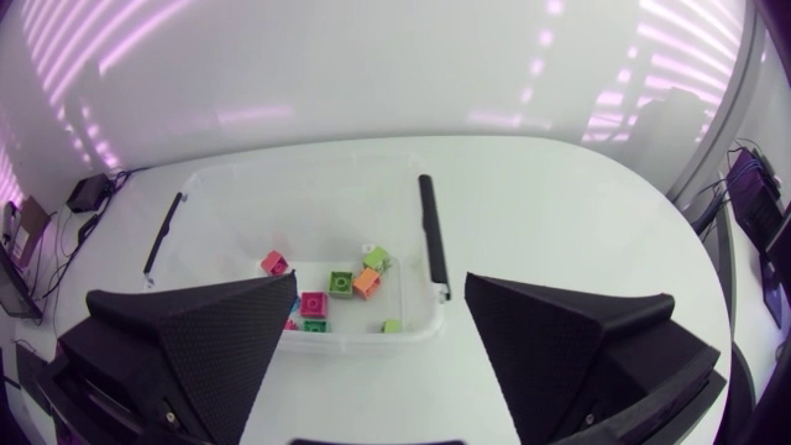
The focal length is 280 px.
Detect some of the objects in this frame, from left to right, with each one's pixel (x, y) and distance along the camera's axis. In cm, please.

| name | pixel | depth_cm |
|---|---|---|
| red toy block | [273, 263] | 37.1 |
| green toy block | [309, 325] | 33.7 |
| red toy block | [314, 304] | 34.7 |
| clear plastic bin | [323, 216] | 32.3 |
| green toy block | [340, 283] | 36.8 |
| orange toy block | [367, 282] | 35.3 |
| green toy block | [377, 260] | 36.5 |
| green toy block | [391, 325] | 33.0 |

